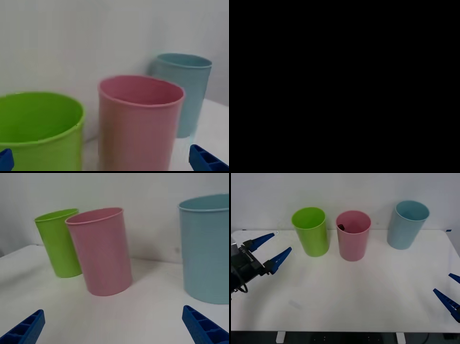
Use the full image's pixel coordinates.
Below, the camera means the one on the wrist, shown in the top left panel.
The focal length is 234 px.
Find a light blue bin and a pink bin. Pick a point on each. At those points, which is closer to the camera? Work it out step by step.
Light blue bin: at (187, 80), depth ~ 63.4 cm
Pink bin: at (138, 152), depth ~ 40.9 cm
Compare the depths: 40.9 < 63.4
Closer: pink bin
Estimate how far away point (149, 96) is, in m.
0.52
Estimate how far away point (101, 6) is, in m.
0.55
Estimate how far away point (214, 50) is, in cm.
100.7
